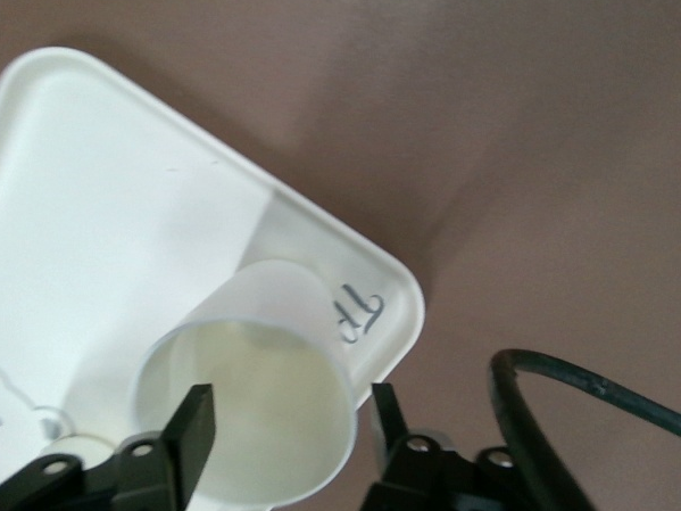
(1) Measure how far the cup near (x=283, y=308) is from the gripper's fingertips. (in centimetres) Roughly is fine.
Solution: 4 centimetres.
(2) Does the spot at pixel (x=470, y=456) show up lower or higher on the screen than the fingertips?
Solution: Lower.
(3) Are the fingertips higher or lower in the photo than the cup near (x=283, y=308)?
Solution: Lower.
